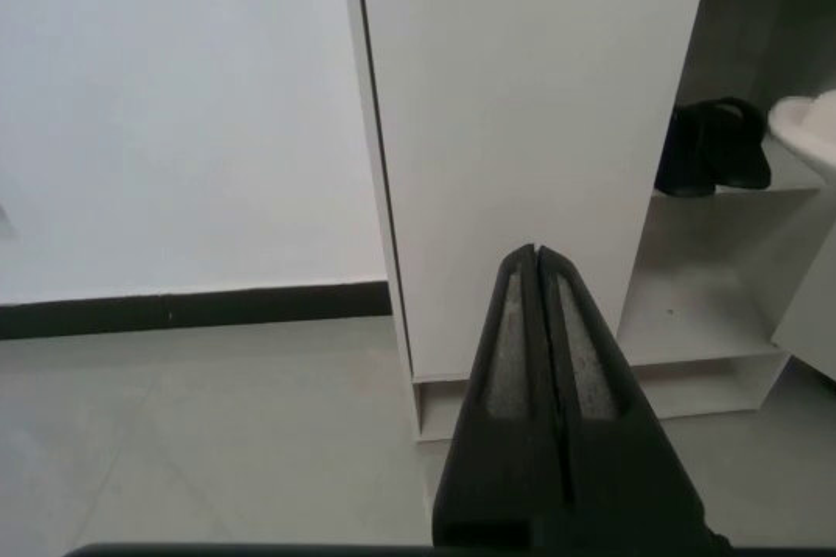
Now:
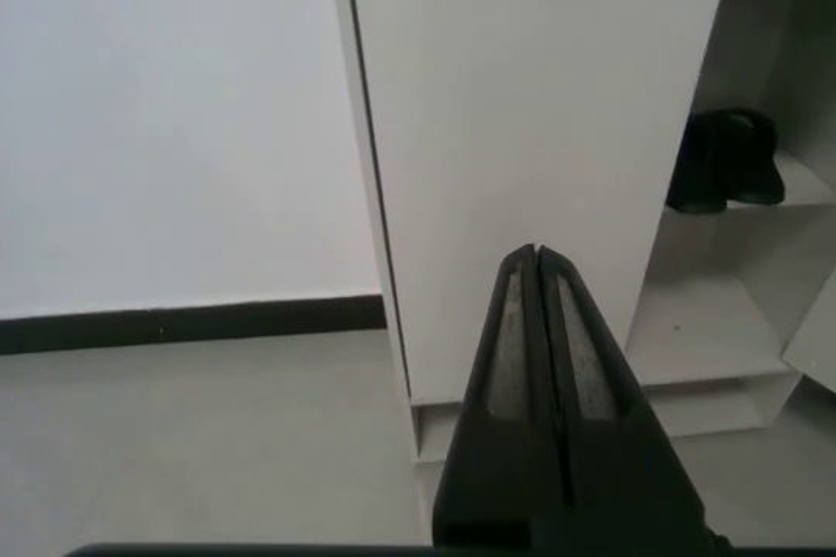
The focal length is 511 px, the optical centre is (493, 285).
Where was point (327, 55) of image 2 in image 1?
[331, 46]
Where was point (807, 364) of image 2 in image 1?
[796, 347]
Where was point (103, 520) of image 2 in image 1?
[117, 496]
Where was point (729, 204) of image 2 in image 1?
[717, 189]
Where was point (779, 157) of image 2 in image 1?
[766, 144]
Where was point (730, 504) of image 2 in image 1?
[721, 480]
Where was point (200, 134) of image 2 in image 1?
[208, 124]
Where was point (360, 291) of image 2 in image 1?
[366, 278]
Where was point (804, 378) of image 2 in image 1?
[792, 359]
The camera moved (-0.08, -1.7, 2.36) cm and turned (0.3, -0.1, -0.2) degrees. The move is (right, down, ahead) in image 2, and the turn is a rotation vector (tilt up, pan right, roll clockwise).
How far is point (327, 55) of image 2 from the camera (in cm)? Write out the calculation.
Match in image 1: (331, 46)
Lens distortion: small
Without the rotation = (331, 46) rotated by (-0.3, 0.1, 0.2) degrees = (333, 49)
Shift in x = 333 - 327 = 6 px, too small to triangulate
Depth by eye ≈ 57.9 cm
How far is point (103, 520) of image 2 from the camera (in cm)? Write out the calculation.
Match in image 1: (117, 496)
Lens distortion: small
Without the rotation = (117, 496) rotated by (-0.3, 0.1, 0.2) degrees = (117, 498)
Shift in y = 498 - 520 = -22 px
Pixels from centre = 498 - 285 = 213 px
Depth = (focal length * move down - pixels from centre * move ahead) / shift = (511 * (-1.7) - 213 * 2.36) / (-22) = (-868.7 - 502.68) / (-22) = -1371.38 / (-22) = 62.3 cm
